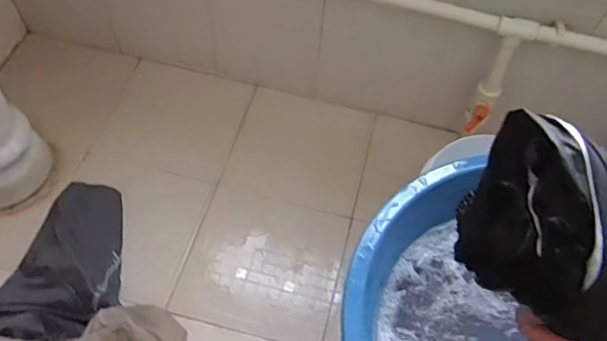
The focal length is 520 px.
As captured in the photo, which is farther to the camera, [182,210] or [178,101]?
[178,101]

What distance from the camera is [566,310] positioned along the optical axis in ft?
1.232

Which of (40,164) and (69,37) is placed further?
(69,37)

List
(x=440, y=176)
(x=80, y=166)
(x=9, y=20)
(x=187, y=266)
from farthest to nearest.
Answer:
1. (x=9, y=20)
2. (x=80, y=166)
3. (x=187, y=266)
4. (x=440, y=176)

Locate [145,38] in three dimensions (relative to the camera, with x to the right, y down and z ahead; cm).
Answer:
(-39.6, -32.6, 133.5)

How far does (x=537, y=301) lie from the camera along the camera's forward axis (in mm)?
395

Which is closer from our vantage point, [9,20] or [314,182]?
[314,182]

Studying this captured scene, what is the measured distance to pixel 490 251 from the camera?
1.375 feet

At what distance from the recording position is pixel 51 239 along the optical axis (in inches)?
39.46

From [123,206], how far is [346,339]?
0.711 meters

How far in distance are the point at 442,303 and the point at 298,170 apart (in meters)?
0.581

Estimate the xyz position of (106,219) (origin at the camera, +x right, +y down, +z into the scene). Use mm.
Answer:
(-405, 103, 1060)

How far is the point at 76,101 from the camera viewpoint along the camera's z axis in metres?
1.278

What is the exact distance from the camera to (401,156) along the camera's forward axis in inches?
45.22

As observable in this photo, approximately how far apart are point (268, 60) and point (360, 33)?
250 mm

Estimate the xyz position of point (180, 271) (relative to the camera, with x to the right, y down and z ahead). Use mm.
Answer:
(-245, 203, 1016)

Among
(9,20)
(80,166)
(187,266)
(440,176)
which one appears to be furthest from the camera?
(9,20)

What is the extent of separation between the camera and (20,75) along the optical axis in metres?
1.279

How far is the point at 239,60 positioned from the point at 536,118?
97.4 centimetres

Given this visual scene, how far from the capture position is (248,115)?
126.7cm

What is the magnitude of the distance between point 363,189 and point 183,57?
0.589 metres

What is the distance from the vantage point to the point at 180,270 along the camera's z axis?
3.339 feet

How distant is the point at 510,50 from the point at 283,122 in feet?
1.690
